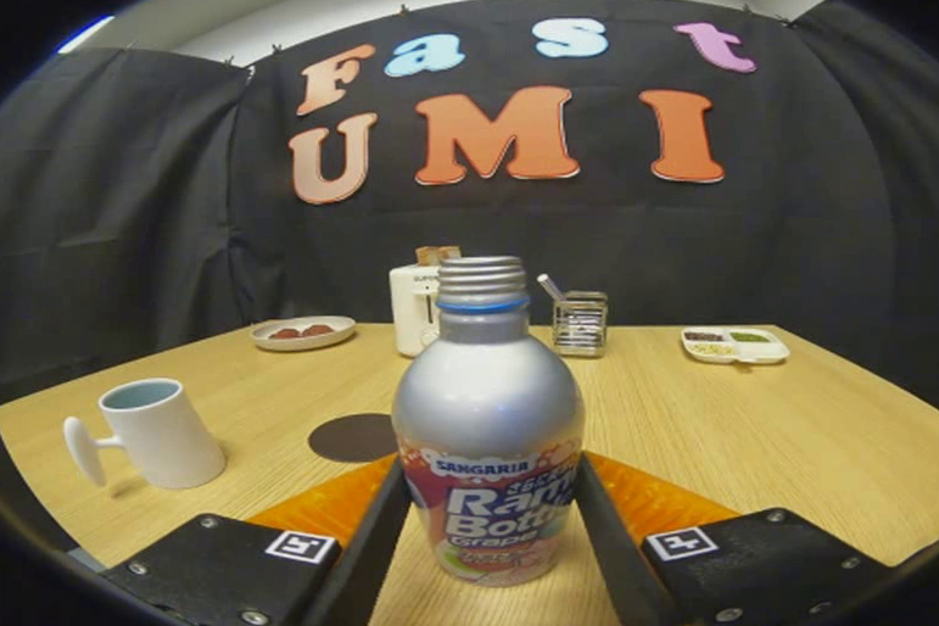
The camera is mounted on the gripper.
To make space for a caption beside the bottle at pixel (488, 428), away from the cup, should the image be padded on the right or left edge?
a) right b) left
a

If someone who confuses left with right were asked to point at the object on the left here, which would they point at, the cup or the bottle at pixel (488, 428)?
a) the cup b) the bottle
b

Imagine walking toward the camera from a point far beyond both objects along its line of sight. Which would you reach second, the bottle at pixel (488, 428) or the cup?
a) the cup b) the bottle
b

